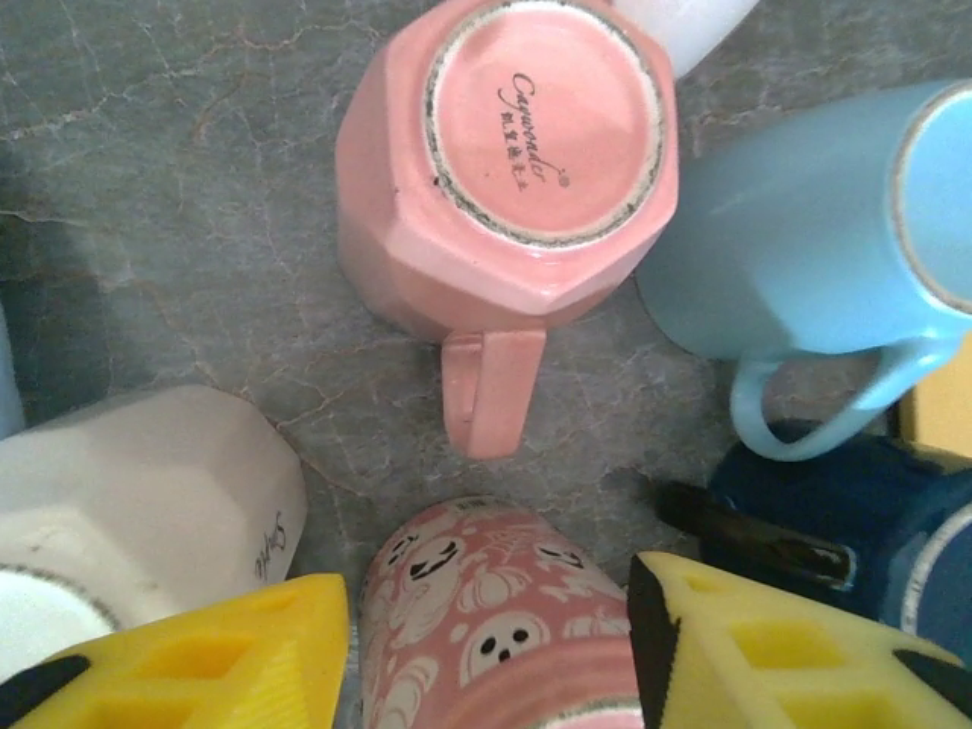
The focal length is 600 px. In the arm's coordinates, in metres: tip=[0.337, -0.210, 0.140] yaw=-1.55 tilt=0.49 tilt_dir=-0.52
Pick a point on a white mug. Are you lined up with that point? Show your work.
White mug: pixel (137, 501)
Where the gripper would land: (397, 451)
Gap right in the picture ≈ -0.059 m
Gap up in the picture ≈ 0.010 m, ignoring height (the point only appears below the landing spot because of the viewpoint)
Picture right, in the arm's axes = (cos(yaw), sin(yaw)) = (cos(-1.55), sin(-1.55)) = (0.021, -1.000)
Picture up, in the arm's axes = (-sin(yaw), cos(yaw)) = (1.000, 0.021)
Move = gap right × picture right + gap up × picture up = -0.059 × (0.021, -1.000) + 0.010 × (1.000, 0.021) = (0.009, 0.059) m
Target = tip + move = (0.337, -0.210) + (0.009, 0.059) = (0.346, -0.151) m
Distance to move = √(0.009² + 0.059²) = 0.060 m
Lined up (within 0.02 m)? 0.060 ≥ 0.02, so no
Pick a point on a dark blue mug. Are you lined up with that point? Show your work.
Dark blue mug: pixel (851, 517)
Where the gripper would land: (397, 451)
Gap right in the picture ≈ 0.132 m
Gap up in the picture ≈ -0.018 m
Picture right, in the arm's axes = (cos(yaw), sin(yaw)) = (cos(-1.55), sin(-1.55)) = (0.021, -1.000)
Picture up, in the arm's axes = (-sin(yaw), cos(yaw)) = (1.000, 0.021)
Move = gap right × picture right + gap up × picture up = 0.132 × (0.021, -1.000) + (-0.018) × (1.000, 0.021) = (-0.015, -0.132) m
Target = tip + move = (0.337, -0.210) + (-0.015, -0.132) = (0.322, -0.342) m
Distance to move = √((-0.015)² + (-0.132)²) = 0.133 m
Lined up (within 0.02 m)? 0.133 ≥ 0.02, so no
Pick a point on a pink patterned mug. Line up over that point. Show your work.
Pink patterned mug: pixel (456, 600)
Where the gripper would land: (397, 451)
Gap right in the picture ≈ 0.005 m
Gap up in the picture ≈ -0.024 m
Picture right, in the arm's axes = (cos(yaw), sin(yaw)) = (cos(-1.55), sin(-1.55)) = (0.021, -1.000)
Picture up, in the arm's axes = (-sin(yaw), cos(yaw)) = (1.000, 0.021)
Move = gap right × picture right + gap up × picture up = 0.005 × (0.021, -1.000) + (-0.024) × (1.000, 0.021) = (-0.024, -0.006) m
Target = tip + move = (0.337, -0.210) + (-0.024, -0.006) = (0.313, -0.216) m
Distance to move = √((-0.024)² + (-0.006)²) = 0.025 m
Lined up already (within 0.02 m)? 0.025 ≥ 0.02, so no
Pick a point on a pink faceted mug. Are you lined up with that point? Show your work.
Pink faceted mug: pixel (509, 183)
Where the gripper would land: (397, 451)
Gap right in the picture ≈ 0.010 m
Gap up in the picture ≈ 0.068 m
Picture right, in the arm's axes = (cos(yaw), sin(yaw)) = (cos(-1.55), sin(-1.55)) = (0.021, -1.000)
Picture up, in the arm's axes = (-sin(yaw), cos(yaw)) = (1.000, 0.021)
Move = gap right × picture right + gap up × picture up = 0.010 × (0.021, -1.000) + 0.068 × (1.000, 0.021) = (0.068, -0.009) m
Target = tip + move = (0.337, -0.210) + (0.068, -0.009) = (0.405, -0.219) m
Distance to move = √(0.068² + (-0.009)²) = 0.069 m
Lined up (within 0.02 m)? 0.069 ≥ 0.02, so no
